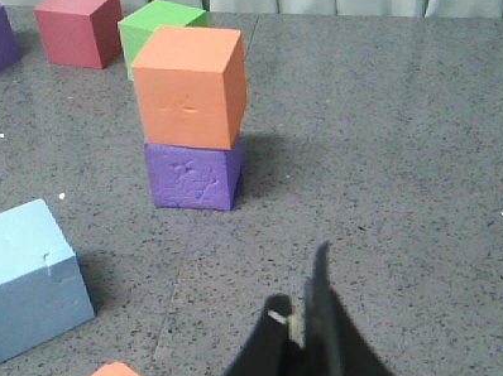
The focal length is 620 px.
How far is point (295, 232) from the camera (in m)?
0.452
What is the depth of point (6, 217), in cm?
38.2
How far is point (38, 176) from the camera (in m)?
0.507
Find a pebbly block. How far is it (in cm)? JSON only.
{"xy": [22, 292], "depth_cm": 35.3}
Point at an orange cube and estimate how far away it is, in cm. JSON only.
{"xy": [187, 67], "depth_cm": 39.7}
